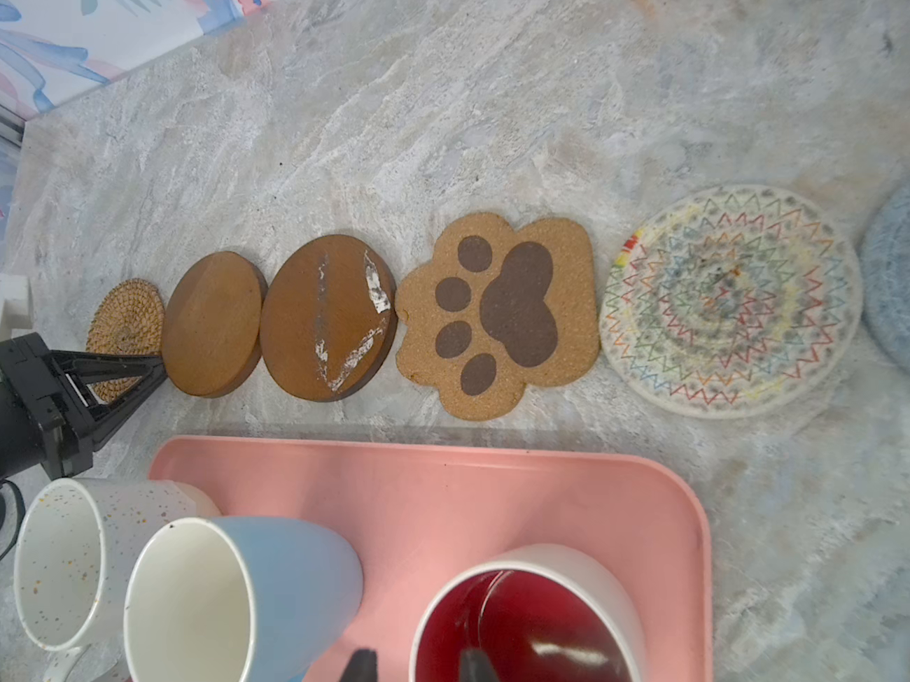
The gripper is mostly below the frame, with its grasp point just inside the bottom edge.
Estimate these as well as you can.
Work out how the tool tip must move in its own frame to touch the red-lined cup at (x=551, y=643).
It's 62 millimetres to the right, 114 millimetres down and 98 millimetres forward.
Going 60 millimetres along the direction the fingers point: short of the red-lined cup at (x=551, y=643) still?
Yes.
